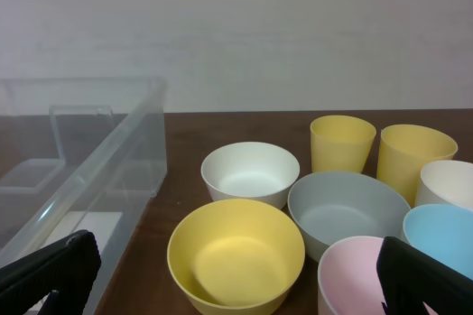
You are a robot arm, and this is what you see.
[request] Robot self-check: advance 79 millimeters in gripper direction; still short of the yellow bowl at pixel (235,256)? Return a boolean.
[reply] True
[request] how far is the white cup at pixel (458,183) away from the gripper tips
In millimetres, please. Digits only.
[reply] 293
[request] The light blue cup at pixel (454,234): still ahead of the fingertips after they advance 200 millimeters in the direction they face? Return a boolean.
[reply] False
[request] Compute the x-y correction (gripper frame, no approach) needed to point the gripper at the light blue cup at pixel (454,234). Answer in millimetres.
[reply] right 178 / down 88
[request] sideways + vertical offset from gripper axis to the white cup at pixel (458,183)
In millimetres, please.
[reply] right 221 / down 77
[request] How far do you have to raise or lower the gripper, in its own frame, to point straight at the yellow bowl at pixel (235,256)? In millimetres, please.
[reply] down 148
